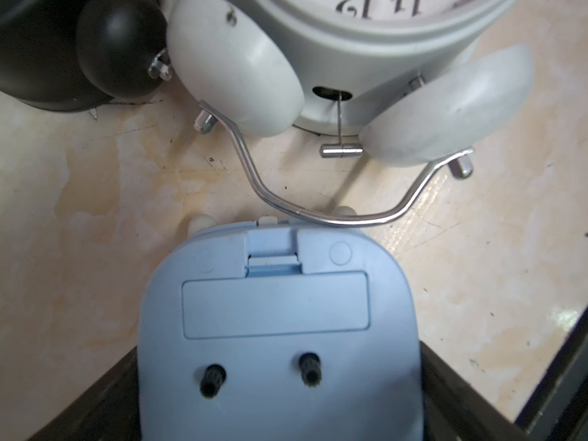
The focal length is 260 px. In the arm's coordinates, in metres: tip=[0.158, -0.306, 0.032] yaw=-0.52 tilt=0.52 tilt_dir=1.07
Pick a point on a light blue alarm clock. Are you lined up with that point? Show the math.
Light blue alarm clock: at (278, 331)
Going straight down, the gripper lands at: (275, 359)
Error right in the image: about 0.001 m
Error up in the image: about 0.014 m
Image right, in the arm's axes = (cos(yaw), sin(yaw)) = (cos(-0.52), sin(-0.52)) = (0.868, -0.497)
Image up, in the arm's axes = (-sin(yaw), cos(yaw)) = (0.497, 0.868)
Move = error right * image right + error up * image up = 0.001 * (0.868, -0.497) + 0.014 * (0.497, 0.868) = (0.008, 0.012) m
Target = tip + move = (0.158, -0.306) + (0.008, 0.012) = (0.166, -0.294) m
Length of the move = sqrt(0.008^2 + 0.012^2) = 0.014 m
Lined up (within 0.02 m)? 0.014 < 0.02, so yes
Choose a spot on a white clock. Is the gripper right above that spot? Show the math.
White clock: at (363, 58)
Going straight down, the gripper lands at: (275, 359)
Error right in the image: about 0.027 m
Error up in the image: about 0.093 m
Image right, in the arm's axes = (cos(yaw), sin(yaw)) = (cos(-0.52), sin(-0.52)) = (0.868, -0.497)
Image up, in the arm's axes = (-sin(yaw), cos(yaw)) = (0.497, 0.868)
Move = error right * image right + error up * image up = 0.027 * (0.868, -0.497) + 0.093 * (0.497, 0.868) = (0.070, 0.067) m
Target = tip + move = (0.158, -0.306) + (0.070, 0.067) = (0.228, -0.239) m
Length of the move = sqrt(0.070^2 + 0.067^2) = 0.097 m
Lined up (within 0.02 m)? 0.097 >= 0.02, so no
